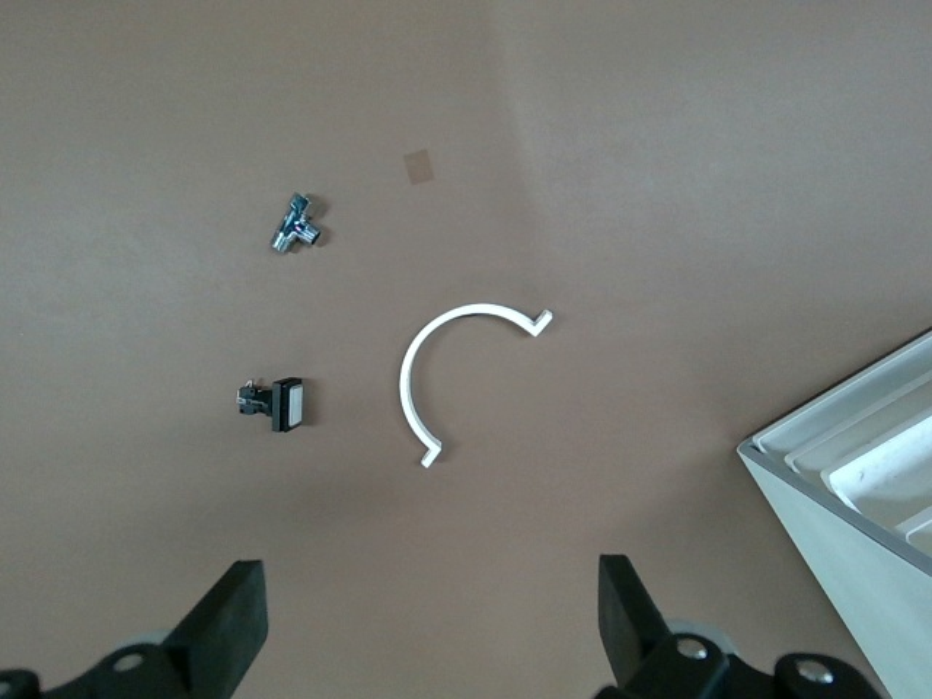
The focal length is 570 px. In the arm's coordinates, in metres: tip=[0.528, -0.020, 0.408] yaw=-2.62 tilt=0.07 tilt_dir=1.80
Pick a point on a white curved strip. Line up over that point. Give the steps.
White curved strip: at (476, 309)
Where the gripper would land: (468, 355)
Offset right in the image ≈ 0.009 m
Offset up in the image ≈ 0.046 m
Image right, in the arm's axes = (cos(yaw), sin(yaw)) = (cos(-2.62), sin(-2.62)) = (-0.867, -0.498)
Image up, in the arm's axes = (-sin(yaw), cos(yaw)) = (0.498, -0.867)
Move = offset right × image right + offset up × image up = 0.009 × (-0.867, -0.498) + 0.046 × (0.498, -0.867) = (0.015, -0.044) m
Goal = tip + move = (0.528, -0.020) + (0.015, -0.044) = (0.543, -0.064) m
Distance to move = √(0.015² + (-0.044)²) = 0.046 m
Lined up before the move (within 0.02 m)? 0.046 ≥ 0.02, so no
